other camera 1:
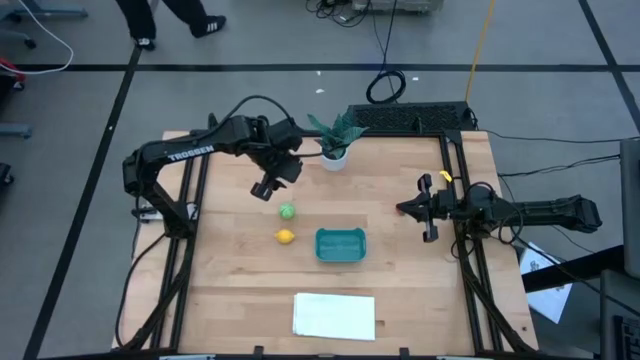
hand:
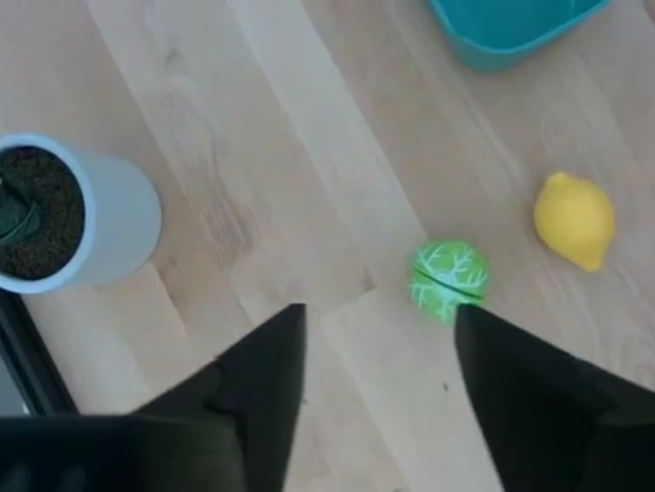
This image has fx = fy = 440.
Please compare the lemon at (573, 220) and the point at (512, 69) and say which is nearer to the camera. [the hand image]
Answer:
lemon at (573, 220)
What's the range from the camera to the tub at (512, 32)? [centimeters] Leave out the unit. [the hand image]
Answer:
28
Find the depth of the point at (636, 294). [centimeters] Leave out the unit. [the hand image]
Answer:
27
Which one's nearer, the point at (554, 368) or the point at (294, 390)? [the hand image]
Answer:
point at (554, 368)
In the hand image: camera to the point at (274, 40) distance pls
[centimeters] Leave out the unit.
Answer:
31
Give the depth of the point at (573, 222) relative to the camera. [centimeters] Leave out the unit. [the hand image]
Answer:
25
